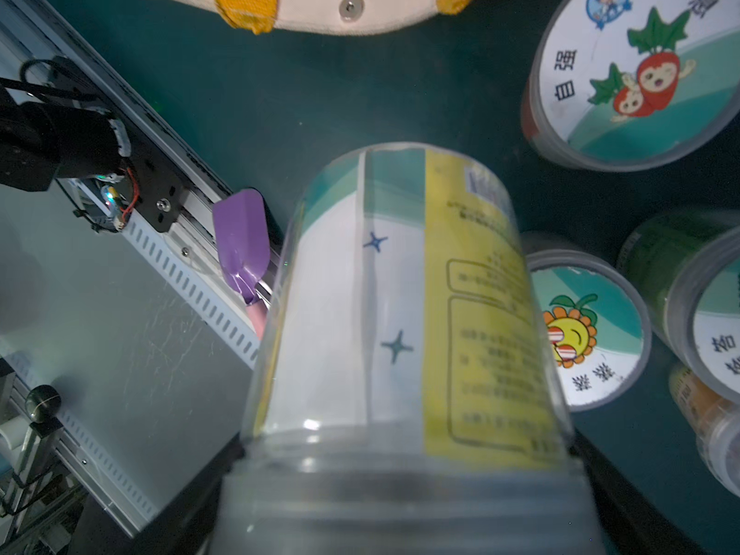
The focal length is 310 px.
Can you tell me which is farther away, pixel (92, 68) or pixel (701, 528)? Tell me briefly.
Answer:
Pixel (92, 68) is farther.
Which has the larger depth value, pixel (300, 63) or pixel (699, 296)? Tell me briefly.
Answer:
Pixel (300, 63), I'd say.
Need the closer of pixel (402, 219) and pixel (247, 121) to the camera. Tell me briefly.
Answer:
Pixel (402, 219), it seems.
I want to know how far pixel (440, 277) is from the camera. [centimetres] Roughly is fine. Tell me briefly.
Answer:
7 cm, roughly.
